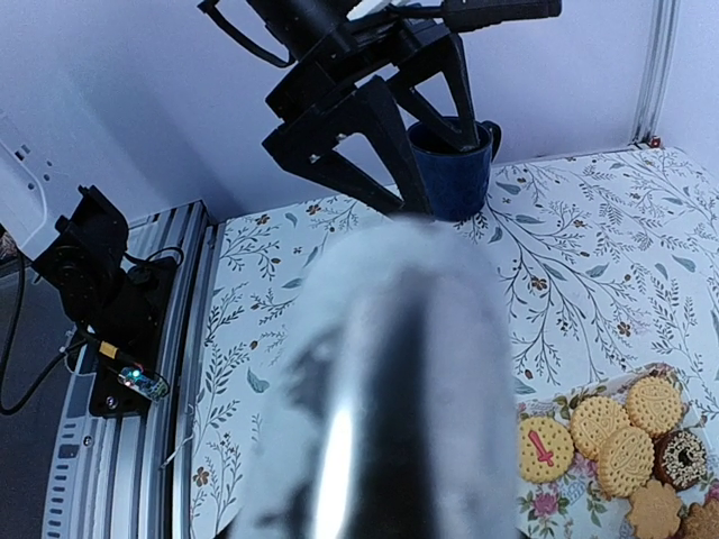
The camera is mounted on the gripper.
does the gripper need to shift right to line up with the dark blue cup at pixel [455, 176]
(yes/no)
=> Yes
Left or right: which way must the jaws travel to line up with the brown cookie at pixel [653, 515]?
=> Right
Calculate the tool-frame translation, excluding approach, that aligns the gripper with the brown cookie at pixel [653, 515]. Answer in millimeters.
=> 184mm right, 122mm down
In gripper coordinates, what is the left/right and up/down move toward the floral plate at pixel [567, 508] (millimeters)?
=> 133mm right, 134mm down
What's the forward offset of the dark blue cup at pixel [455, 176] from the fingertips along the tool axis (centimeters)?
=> 29.1cm
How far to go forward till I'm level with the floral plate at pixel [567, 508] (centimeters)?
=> 4.1cm
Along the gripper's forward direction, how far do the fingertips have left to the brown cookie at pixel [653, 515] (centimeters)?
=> 1.1cm
